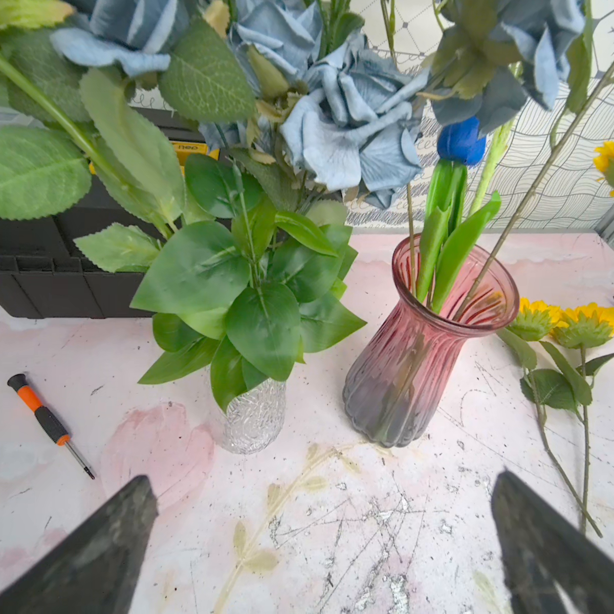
Would pushing the blue bud toward the gripper mean moving it leftward in the camera's view? Answer: Yes
Would nudging the camera rightward bring the blue bud closer to the middle of the view? Answer: Yes
